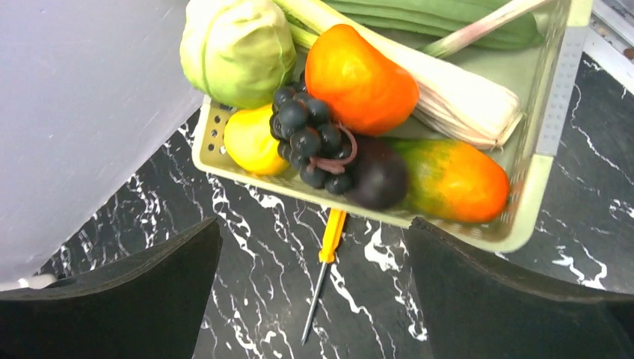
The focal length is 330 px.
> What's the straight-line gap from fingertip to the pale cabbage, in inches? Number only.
6.2
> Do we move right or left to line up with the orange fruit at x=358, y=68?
right
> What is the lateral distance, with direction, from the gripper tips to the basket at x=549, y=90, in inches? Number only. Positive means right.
+5.8
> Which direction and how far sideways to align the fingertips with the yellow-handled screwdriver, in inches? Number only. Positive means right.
+0.4
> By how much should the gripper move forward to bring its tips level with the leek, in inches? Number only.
4.9
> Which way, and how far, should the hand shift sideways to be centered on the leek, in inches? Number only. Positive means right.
+4.3
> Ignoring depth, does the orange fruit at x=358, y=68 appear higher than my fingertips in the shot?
yes
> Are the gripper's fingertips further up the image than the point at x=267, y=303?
yes
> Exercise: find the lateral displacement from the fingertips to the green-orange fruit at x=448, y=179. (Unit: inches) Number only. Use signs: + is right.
+3.9
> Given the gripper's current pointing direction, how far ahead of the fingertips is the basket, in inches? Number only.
3.5
